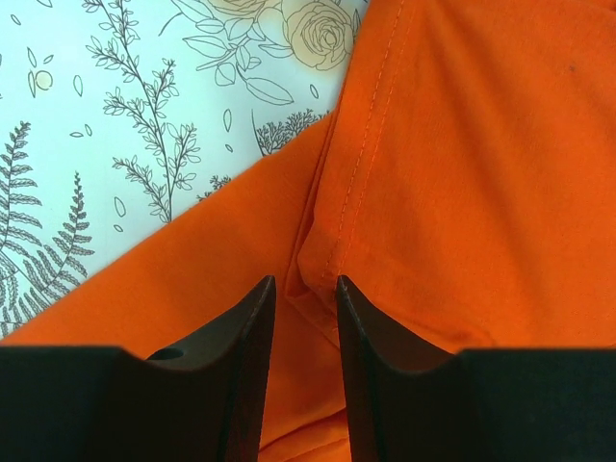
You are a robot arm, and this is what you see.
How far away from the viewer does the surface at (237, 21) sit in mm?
About 149 mm.
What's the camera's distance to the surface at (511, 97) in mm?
About 150 mm.
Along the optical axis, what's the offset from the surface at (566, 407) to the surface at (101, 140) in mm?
About 125 mm.
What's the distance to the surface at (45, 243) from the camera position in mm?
About 163 mm.
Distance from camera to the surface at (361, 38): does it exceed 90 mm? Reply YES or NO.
YES.
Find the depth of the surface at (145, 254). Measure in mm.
About 158 mm.
